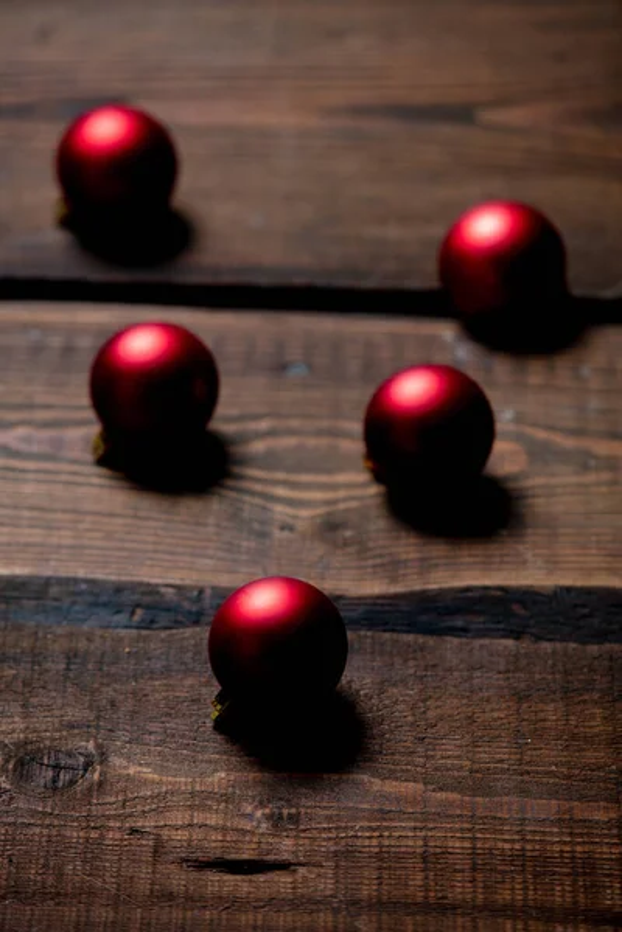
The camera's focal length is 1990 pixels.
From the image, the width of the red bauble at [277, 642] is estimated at 4 centimetres.
